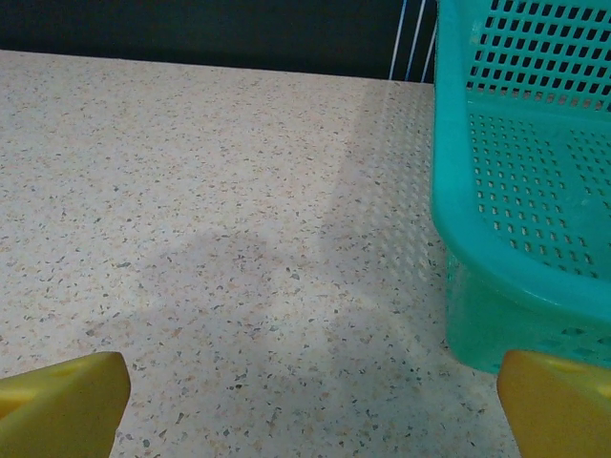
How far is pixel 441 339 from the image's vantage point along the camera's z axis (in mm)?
194

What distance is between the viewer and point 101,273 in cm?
21.5

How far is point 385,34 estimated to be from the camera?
1.310ft

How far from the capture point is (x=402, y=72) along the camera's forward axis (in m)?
0.42

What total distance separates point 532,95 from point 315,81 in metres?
0.21

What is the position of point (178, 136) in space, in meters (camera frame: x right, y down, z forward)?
(-0.109, -0.081, 0.316)

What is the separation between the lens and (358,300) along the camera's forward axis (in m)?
0.21

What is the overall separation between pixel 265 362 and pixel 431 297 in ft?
0.33

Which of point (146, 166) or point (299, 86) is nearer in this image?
point (146, 166)

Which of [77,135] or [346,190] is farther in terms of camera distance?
[77,135]

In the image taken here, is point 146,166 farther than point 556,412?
Yes

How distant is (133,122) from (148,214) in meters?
0.13

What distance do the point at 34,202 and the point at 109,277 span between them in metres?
0.10

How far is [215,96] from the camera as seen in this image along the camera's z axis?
1.203 feet

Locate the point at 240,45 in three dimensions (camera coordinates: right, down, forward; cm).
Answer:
(-7.6, -21.3, 42.2)

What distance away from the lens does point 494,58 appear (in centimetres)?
34.0

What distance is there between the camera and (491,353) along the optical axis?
163 millimetres
